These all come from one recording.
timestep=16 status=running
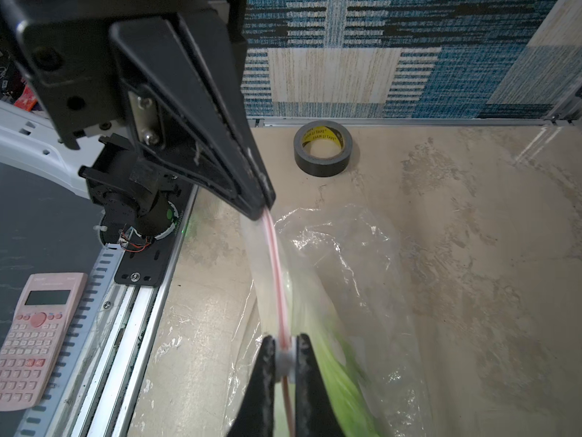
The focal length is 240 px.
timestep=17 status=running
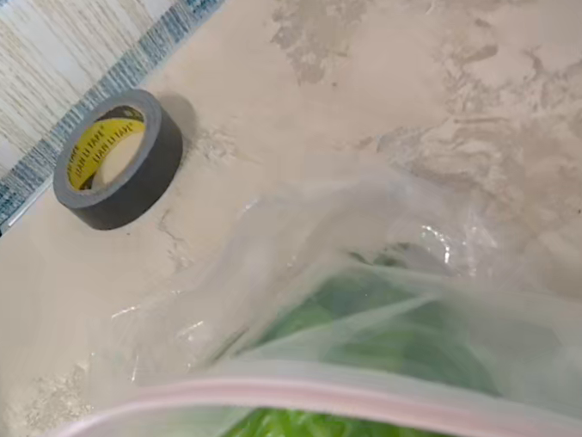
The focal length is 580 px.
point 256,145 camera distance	16.4in
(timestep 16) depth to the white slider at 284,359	3.6in
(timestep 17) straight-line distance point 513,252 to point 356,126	5.0in
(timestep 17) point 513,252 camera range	11.8in
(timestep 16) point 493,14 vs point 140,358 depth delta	3.7in
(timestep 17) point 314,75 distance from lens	16.7in
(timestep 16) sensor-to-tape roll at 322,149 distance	18.8in
